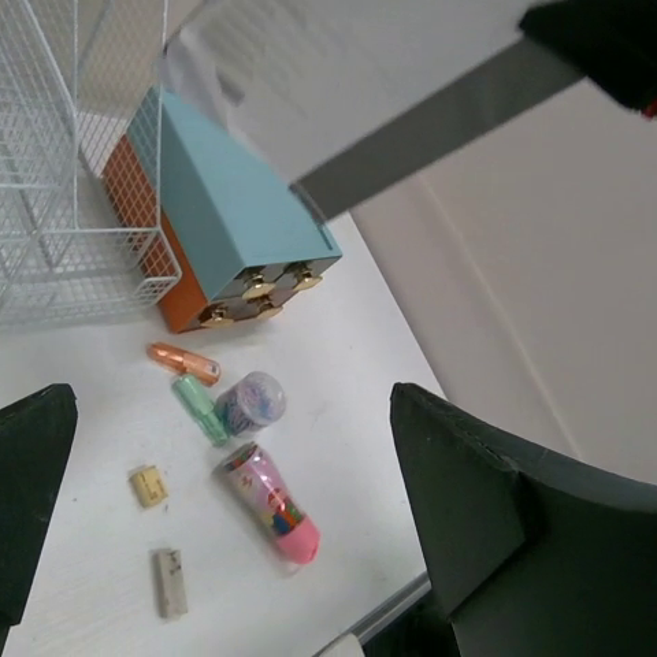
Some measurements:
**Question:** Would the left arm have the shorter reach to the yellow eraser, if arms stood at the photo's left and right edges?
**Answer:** yes

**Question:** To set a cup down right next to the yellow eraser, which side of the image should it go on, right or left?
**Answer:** left

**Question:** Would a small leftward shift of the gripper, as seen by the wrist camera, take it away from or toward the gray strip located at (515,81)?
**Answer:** away from

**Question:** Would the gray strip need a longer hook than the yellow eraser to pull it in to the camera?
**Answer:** no

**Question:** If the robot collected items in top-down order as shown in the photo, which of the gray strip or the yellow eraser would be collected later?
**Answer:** the yellow eraser

